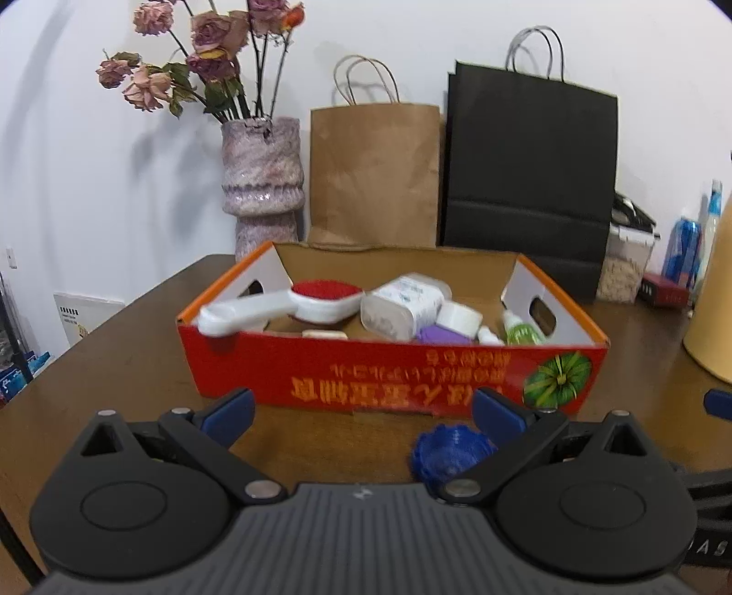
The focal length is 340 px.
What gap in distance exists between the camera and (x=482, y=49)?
0.42 meters

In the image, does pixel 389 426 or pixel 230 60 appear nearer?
pixel 389 426

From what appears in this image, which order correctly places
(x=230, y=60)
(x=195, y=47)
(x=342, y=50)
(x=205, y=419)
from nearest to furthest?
1. (x=205, y=419)
2. (x=195, y=47)
3. (x=230, y=60)
4. (x=342, y=50)

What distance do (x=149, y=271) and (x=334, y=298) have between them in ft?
2.05

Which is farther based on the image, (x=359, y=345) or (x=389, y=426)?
(x=389, y=426)

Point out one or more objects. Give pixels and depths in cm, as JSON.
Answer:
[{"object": "green pumpkin", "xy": [558, 380], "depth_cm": 22.2}]

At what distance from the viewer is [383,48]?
0.44 m

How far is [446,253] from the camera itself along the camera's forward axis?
0.42 m

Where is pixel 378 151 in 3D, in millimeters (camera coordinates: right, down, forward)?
(20, -225, 466)

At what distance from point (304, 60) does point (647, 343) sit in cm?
68.3

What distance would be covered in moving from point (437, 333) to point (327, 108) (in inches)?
15.34

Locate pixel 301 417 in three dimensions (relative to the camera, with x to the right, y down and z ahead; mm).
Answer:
(-47, 84, 243)

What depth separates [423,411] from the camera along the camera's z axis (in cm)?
24.3

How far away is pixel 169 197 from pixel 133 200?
0.12 metres

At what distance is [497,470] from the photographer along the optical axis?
0.214 feet

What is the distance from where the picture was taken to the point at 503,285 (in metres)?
0.43

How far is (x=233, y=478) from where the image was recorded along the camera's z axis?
0.06 meters

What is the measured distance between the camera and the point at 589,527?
4.0 centimetres
